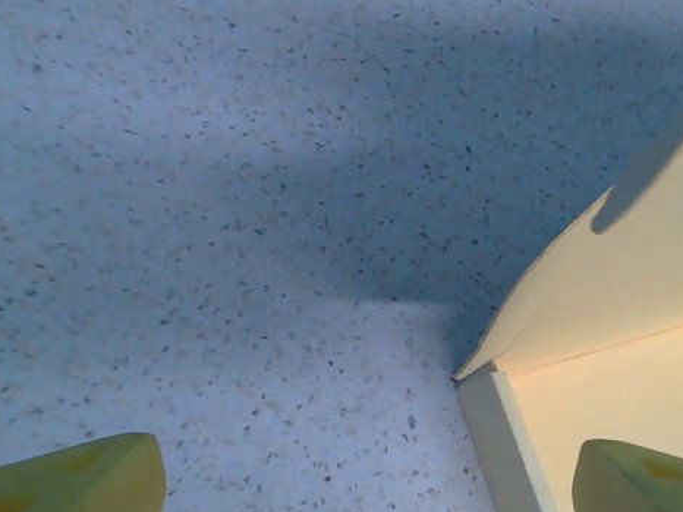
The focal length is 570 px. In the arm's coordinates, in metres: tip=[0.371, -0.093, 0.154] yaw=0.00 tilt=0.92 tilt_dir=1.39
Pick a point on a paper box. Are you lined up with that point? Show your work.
Paper box: pixel (648, 332)
Going straight down, the gripper lands at: (288, 495)
Error right in the picture ≈ 0.163 m
Error up in the picture ≈ 0.072 m
Picture right, in the arm's axes = (cos(yaw), sin(yaw)) = (cos(0.00), sin(0.00)) = (1.000, 0.000)
Picture up, in the arm's axes = (-sin(yaw), cos(yaw)) = (0.000, 1.000)
Move = error right × picture right + error up × picture up = 0.163 × (1.000, 0.000) + 0.072 × (0.000, 1.000) = (0.163, 0.072) m
Goal = tip + move = (0.371, -0.093) + (0.163, 0.072) = (0.534, -0.021) m
Distance to move = √(0.163² + 0.072²) = 0.178 m
Lined up (within 0.02 m)? 0.178 ≥ 0.02, so no
